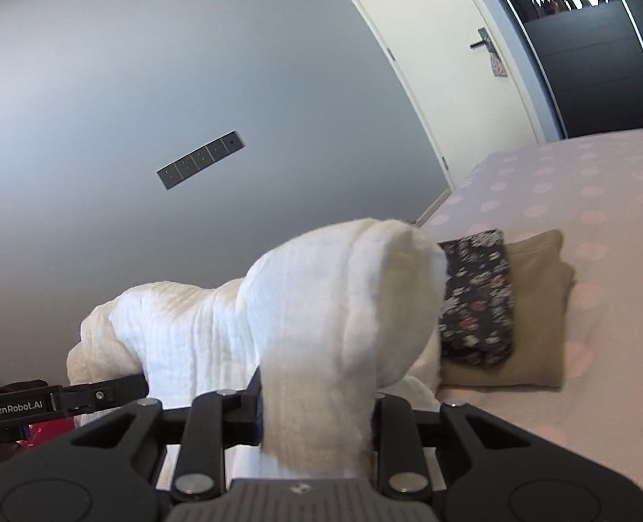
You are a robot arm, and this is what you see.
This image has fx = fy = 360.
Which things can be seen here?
White cloth, folded fabrics, bed, door, wall switches, gripper
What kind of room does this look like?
A bedroom
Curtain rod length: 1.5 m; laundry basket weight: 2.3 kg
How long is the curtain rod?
The curtain rod is 1.5 m long.
I want to know how far the grey wall at pixel column 115, row 125 is from the camera.
1.29 meters.
What's the z-distance of point column 381, row 205 from the camera?
2.12 meters.
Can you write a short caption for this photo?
Robot gripper holding up white fabric
